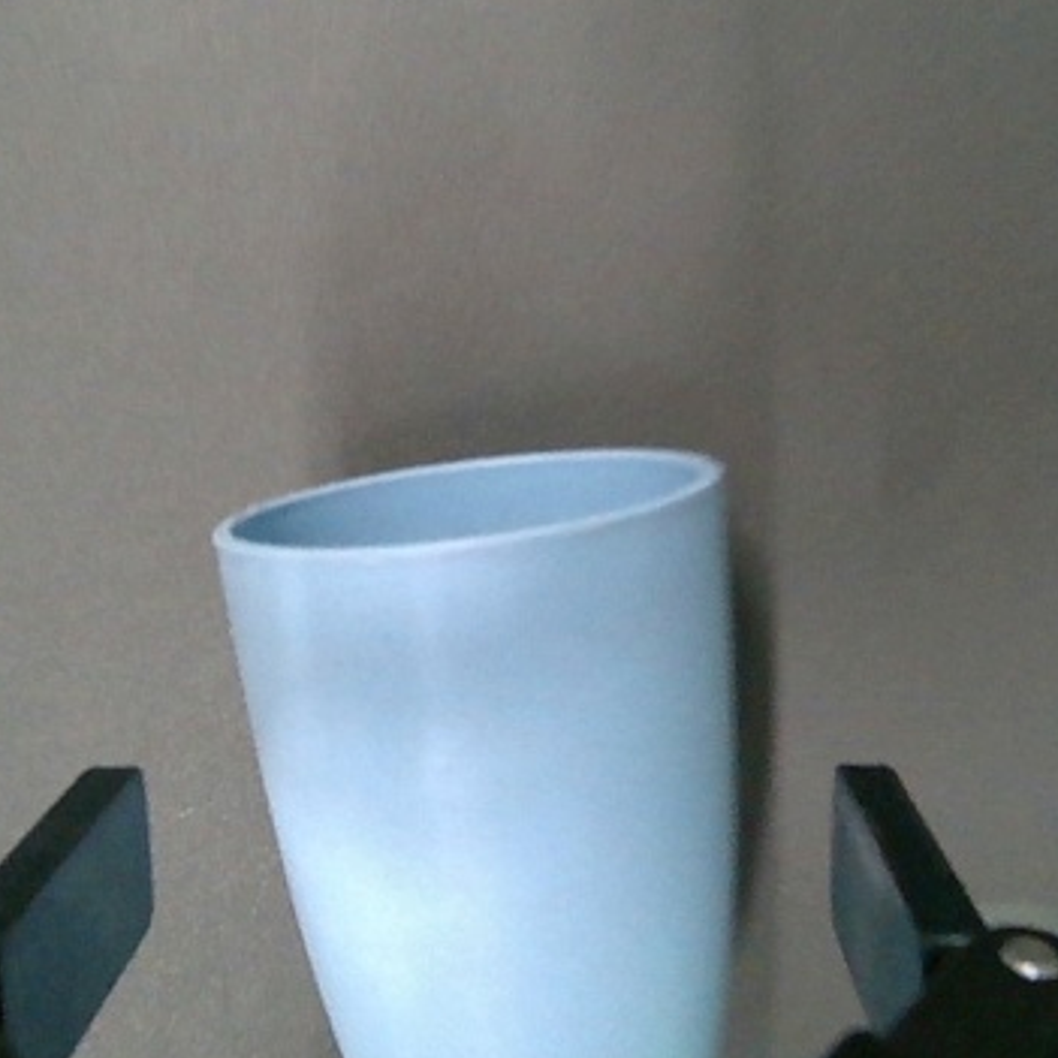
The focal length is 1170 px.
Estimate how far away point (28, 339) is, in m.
0.223
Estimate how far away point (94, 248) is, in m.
0.225
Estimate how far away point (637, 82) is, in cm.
22.6
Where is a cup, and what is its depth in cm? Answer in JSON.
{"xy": [486, 646], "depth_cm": 15.6}
